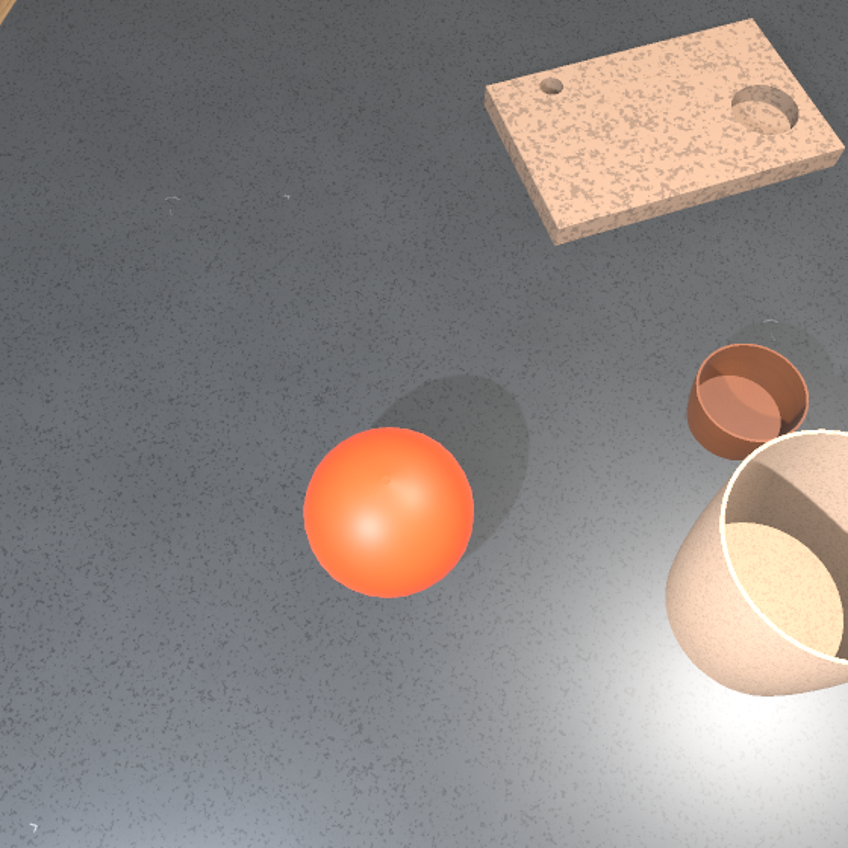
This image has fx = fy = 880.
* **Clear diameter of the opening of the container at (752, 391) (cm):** 4.6
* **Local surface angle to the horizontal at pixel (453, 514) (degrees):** 53
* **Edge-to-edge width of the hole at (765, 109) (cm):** 3.6
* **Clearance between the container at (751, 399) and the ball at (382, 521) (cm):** 10.8
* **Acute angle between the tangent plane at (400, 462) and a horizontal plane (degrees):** 16
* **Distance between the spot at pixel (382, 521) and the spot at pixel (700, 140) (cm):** 28.0
